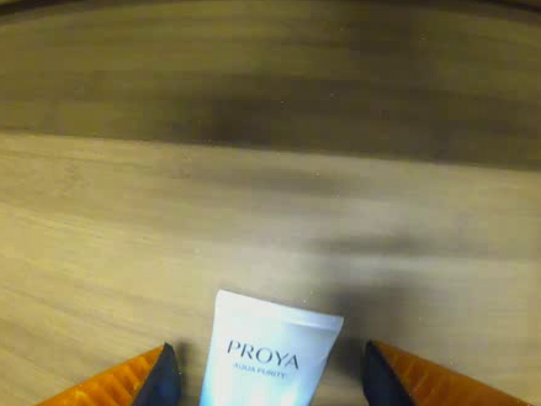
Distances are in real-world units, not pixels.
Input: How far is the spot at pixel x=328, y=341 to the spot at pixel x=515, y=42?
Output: Approximately 19.9 centimetres.
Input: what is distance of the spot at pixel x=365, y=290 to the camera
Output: Approximately 15.6 centimetres.
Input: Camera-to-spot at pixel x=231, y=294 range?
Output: Approximately 15.7 centimetres.
